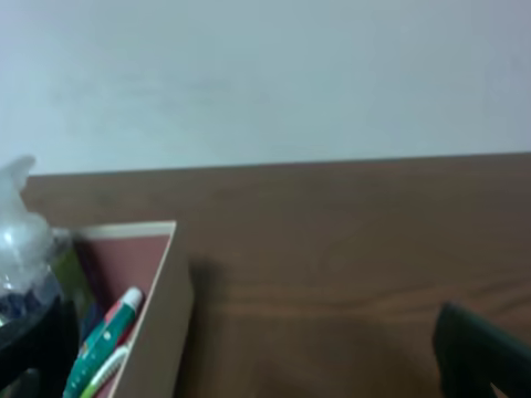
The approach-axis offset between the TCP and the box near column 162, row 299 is 13.9 centimetres.
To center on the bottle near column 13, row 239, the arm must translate left.
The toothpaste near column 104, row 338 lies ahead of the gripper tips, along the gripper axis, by 15.1 centimetres.
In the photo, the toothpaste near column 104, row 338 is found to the left of the gripper.
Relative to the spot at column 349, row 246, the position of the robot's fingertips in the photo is lower.
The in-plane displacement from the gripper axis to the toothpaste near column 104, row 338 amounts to 12.8 centimetres left and 16.2 centimetres down.
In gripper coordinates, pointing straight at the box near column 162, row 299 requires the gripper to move down.
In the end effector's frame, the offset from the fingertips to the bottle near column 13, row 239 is 16.9 centimetres left, 5.8 centimetres down and 14.0 centimetres forward.
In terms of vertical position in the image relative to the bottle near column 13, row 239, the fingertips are further down.
